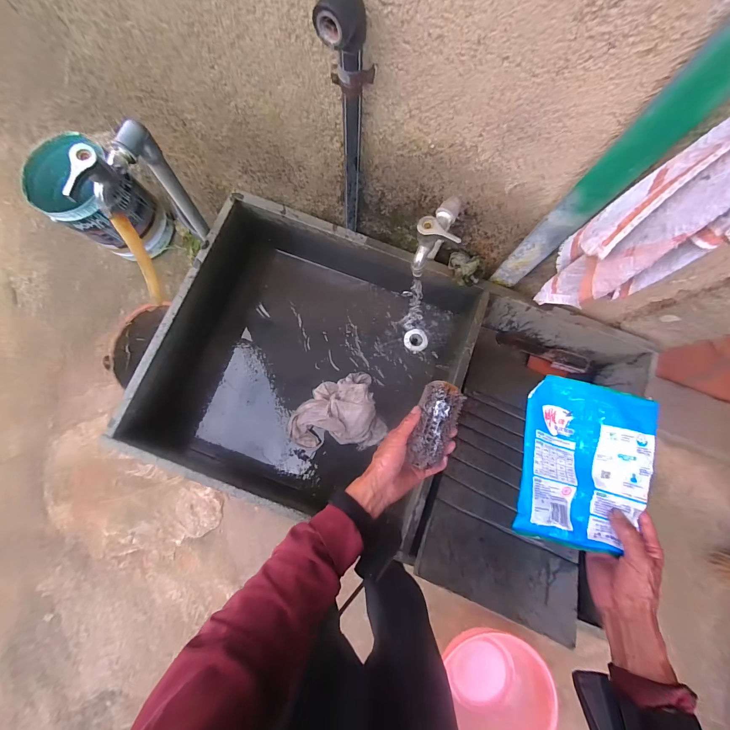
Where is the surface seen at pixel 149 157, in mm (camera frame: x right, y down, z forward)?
(-305, -294, 461)

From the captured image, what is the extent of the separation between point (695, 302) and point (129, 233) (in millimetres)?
909

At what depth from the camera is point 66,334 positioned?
1.259 m

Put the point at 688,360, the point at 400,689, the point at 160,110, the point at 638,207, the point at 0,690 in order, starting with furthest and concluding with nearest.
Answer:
the point at 688,360, the point at 0,690, the point at 160,110, the point at 400,689, the point at 638,207

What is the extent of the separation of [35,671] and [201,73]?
1.791 metres

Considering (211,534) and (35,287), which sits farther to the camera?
(35,287)

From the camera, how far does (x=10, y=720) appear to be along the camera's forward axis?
43.04 inches

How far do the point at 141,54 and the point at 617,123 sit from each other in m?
0.657

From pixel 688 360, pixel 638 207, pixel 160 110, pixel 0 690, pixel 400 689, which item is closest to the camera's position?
pixel 638 207

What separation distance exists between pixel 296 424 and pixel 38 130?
2.029m

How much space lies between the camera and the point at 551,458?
43.6 cm

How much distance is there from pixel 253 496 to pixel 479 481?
1.367ft

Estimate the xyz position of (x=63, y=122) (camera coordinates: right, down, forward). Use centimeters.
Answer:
(-138.7, -111.4, 149.9)

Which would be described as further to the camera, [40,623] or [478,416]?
[40,623]

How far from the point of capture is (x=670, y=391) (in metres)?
1.387

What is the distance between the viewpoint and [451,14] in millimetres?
311

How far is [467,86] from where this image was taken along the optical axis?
1.192 ft

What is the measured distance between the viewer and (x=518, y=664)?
3.819 ft

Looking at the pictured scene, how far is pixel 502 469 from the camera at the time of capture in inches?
25.14

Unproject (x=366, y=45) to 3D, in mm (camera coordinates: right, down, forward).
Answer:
(2, -355, 362)

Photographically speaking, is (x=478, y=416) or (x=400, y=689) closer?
(x=400, y=689)

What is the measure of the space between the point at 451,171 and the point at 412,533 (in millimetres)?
578

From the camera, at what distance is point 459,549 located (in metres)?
0.550
